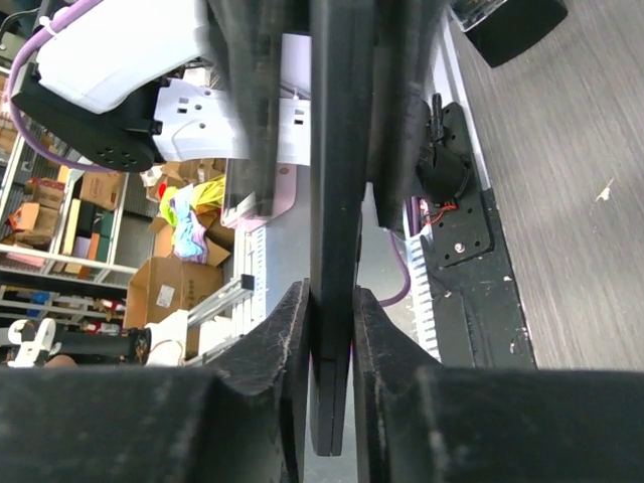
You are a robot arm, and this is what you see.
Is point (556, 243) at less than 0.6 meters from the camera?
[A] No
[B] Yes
B
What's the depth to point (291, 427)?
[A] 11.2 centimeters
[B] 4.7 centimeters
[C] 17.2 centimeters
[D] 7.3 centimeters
D
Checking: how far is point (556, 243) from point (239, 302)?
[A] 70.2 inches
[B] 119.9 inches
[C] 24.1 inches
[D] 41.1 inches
C
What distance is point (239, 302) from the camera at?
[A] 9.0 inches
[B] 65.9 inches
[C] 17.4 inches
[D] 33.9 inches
D
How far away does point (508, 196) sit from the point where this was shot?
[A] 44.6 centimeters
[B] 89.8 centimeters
A
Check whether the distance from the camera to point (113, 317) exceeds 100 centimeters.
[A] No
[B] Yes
B
